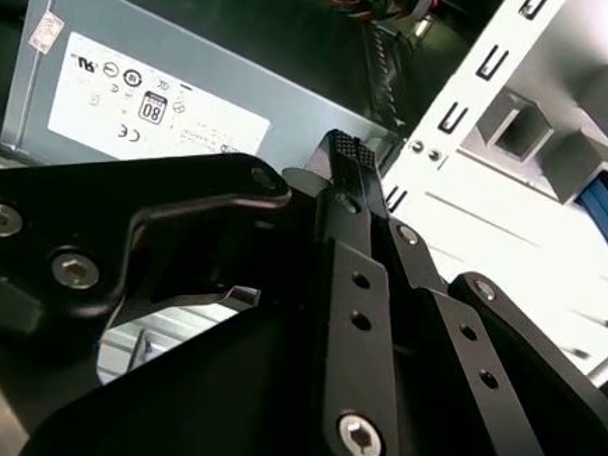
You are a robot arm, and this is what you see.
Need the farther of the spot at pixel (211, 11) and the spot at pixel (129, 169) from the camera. The spot at pixel (211, 11).
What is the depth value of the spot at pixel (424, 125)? 188 mm.
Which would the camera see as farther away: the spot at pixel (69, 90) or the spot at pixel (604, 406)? The spot at pixel (69, 90).
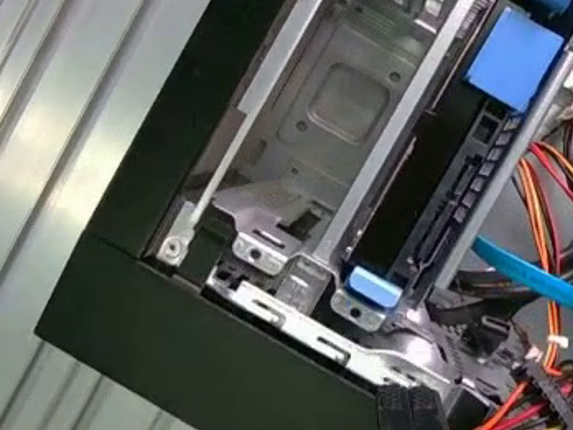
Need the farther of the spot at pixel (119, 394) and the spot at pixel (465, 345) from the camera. The spot at pixel (119, 394).
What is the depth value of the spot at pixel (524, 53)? 189 mm.
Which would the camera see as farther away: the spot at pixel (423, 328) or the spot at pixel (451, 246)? The spot at pixel (423, 328).
